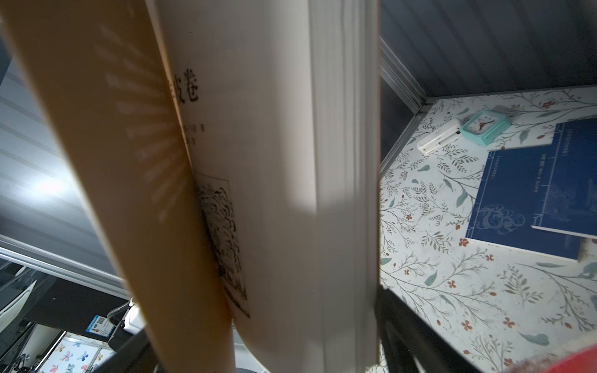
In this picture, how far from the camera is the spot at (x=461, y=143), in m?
The camera is 0.508m from the spot at (x=461, y=143).

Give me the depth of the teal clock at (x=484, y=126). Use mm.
Close to 455mm.

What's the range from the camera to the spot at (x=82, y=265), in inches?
The camera is 24.1in from the spot at (x=82, y=265).

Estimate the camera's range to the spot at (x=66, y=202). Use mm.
Somewhere near 554mm.

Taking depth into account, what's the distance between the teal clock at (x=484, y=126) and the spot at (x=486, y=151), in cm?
Estimated: 5.2cm.

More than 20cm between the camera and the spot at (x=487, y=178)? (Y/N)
Y

